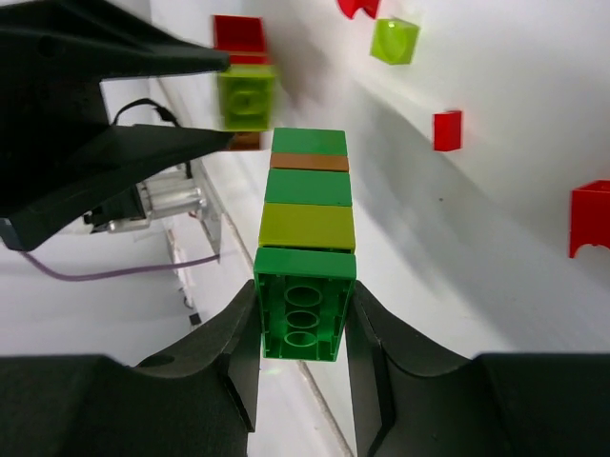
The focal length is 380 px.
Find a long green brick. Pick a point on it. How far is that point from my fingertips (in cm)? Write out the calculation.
Where the fingertips would meet: at (304, 287), depth ~ 14.9 cm
Long green brick: at (289, 186), depth ~ 13.6 cm
Forward = object depth - fingertip depth = 13.6 - 14.9 = -1.3 cm
Right of the fingertips ~ -0.5 cm
Down from the fingertips ~ -3.9 cm
Distance = sqrt(forward**2 + right**2 + down**2) = sqrt((-1.3)**2 + (-0.5)**2 + (-3.9)**2) = 4.1 cm
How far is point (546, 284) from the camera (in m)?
0.145
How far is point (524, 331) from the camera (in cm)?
15.9
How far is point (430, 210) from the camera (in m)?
0.188
